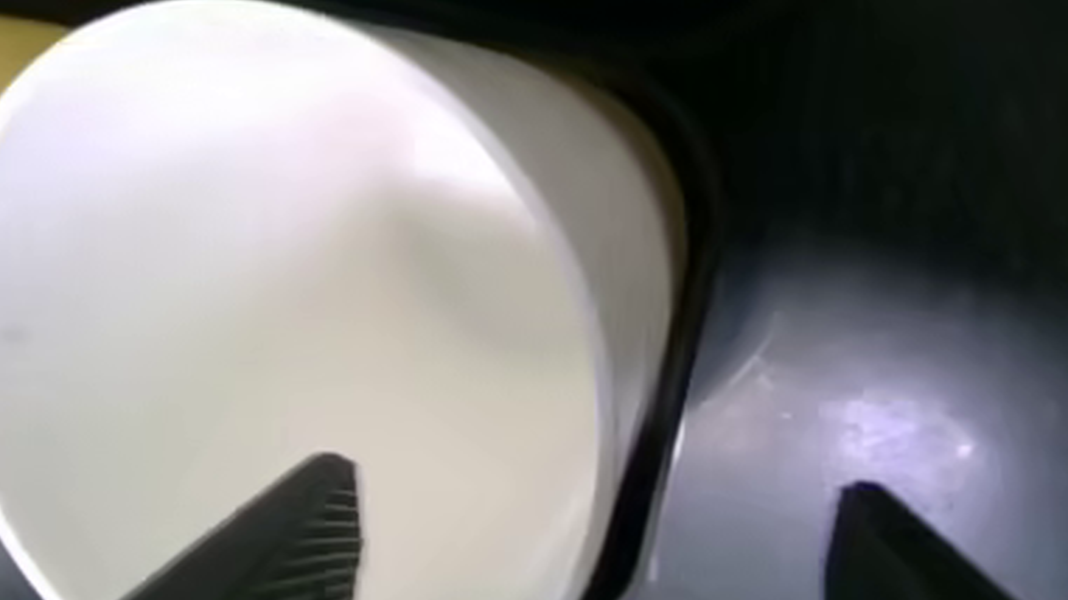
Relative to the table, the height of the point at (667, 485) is 0.0 cm.
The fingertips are 6.2 cm off the table.
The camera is 14.7 cm above the table.
